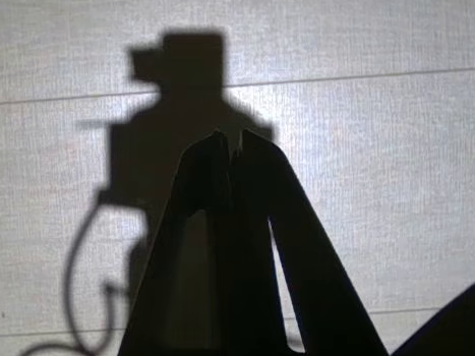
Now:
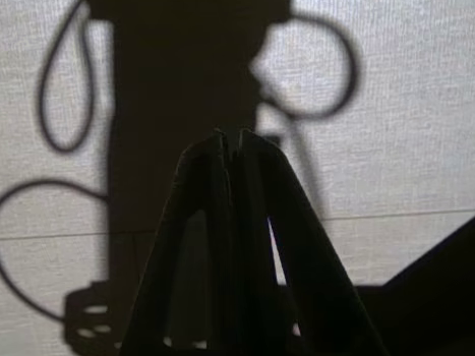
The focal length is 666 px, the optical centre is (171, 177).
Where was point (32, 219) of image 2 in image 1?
[57, 314]
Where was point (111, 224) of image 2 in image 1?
[124, 319]
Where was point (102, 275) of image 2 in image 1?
out of view
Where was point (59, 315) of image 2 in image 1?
out of view
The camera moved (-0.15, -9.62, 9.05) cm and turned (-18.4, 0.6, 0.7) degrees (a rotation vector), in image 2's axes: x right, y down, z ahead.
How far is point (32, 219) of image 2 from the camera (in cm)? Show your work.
Match in image 1: (57, 314)
Lens distortion: small
Corrected for the turn = (57, 314) rotated by (18.4, -0.6, -0.7) degrees = (52, 99)
Parallax in y = 99 - 219 = -120 px
Pixels from centre = 99 - 177 = -78 px
Depth = (focal length * move down - pixels from centre * move ahead) / parallax = (666 * (-9.62) - (-78) * 9.05) / (-120) = (-6406.92 - (-705.9)) / (-120) = -5701.02 / (-120) = 47.5 cm
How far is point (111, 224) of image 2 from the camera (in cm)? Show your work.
Match in image 1: (124, 319)
Lens distortion: small
Corrected for the turn = (124, 319) rotated by (18.4, -0.6, -0.7) degrees = (118, 103)
Parallax in y = 103 - 224 = -121 px
Pixels from centre = 103 - 177 = -74 px
Depth = (focal length * move down - pixels from centre * move ahead) / parallax = (666 * (-9.62) - (-74) * 9.05) / (-121) = (-6406.92 - (-669.7)) / (-121) = -5737.22 / (-121) = 47.4 cm
